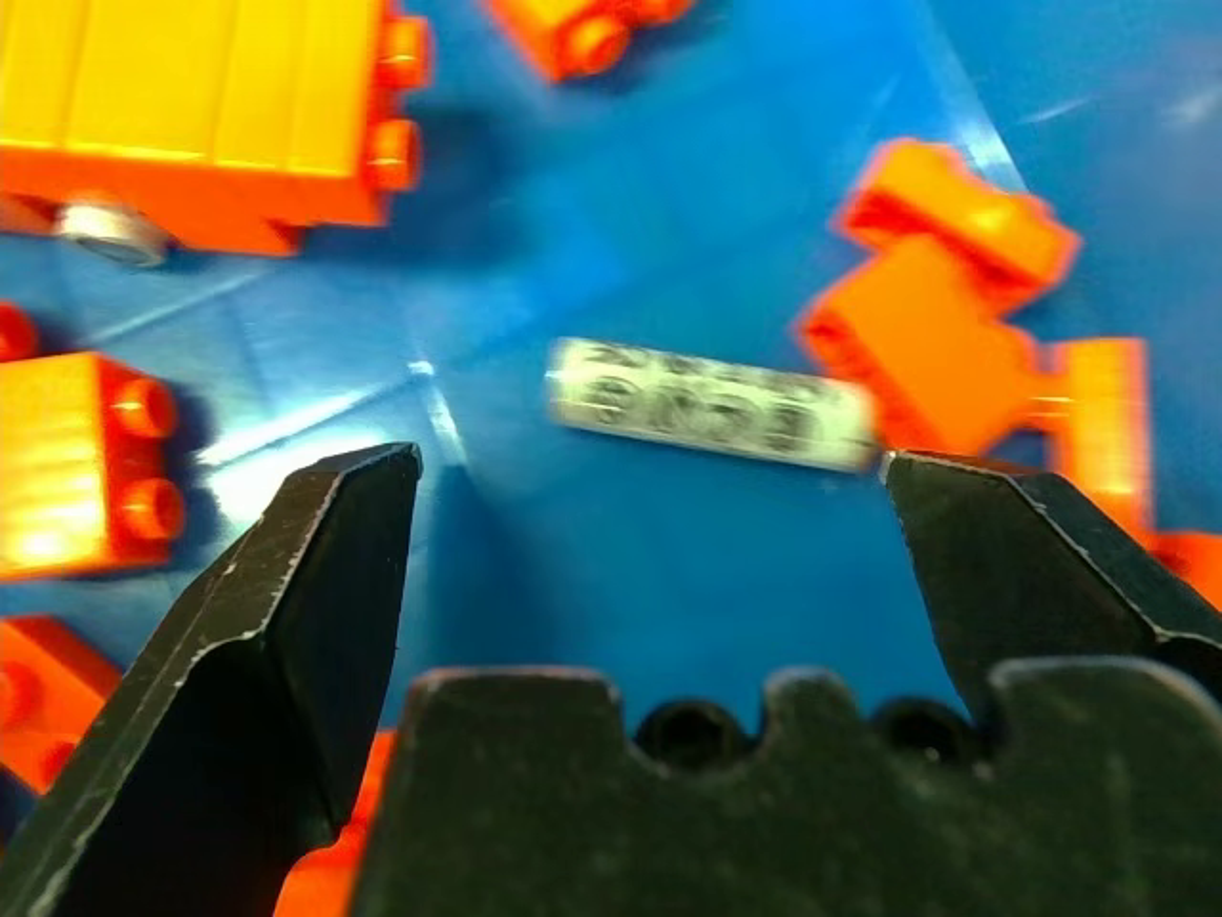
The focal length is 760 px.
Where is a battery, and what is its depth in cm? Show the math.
Position in the image: (621, 390)
Opposite edges: (549, 378), (871, 431)
Span in pixels = √((871 − 549)² + (431 − 378)²) = 326 px
Real span ≈ 4.8 cm
Distance from the camera = focal length × real span ÷ span in pixels = 760 × 4.8 ÷ 326 = 11.2 cm
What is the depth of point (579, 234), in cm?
12.4
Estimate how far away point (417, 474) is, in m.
0.102
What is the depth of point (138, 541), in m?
0.102
